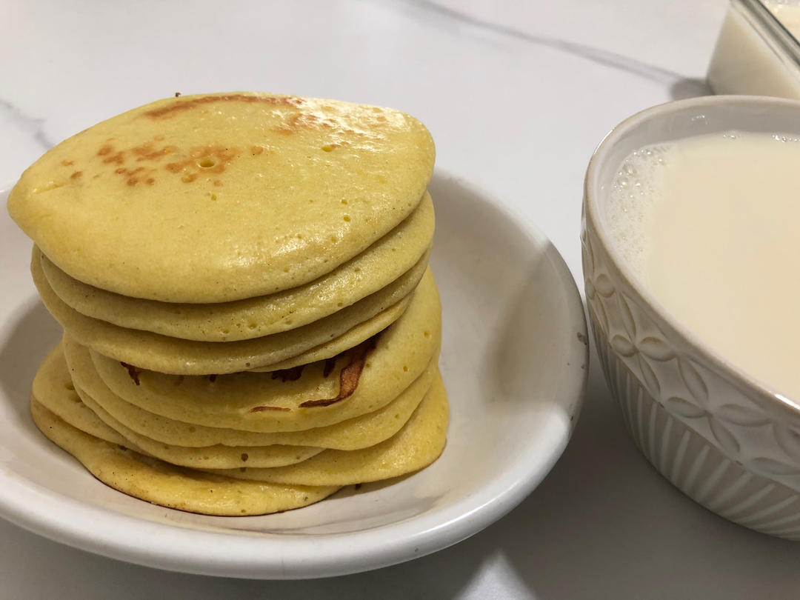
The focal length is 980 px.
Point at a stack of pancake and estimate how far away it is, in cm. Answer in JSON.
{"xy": [238, 301], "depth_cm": 22.8}
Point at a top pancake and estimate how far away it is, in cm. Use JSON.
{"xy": [222, 195], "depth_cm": 23.6}
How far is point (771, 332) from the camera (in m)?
0.23
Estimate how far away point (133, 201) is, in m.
0.23
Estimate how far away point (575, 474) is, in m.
0.27
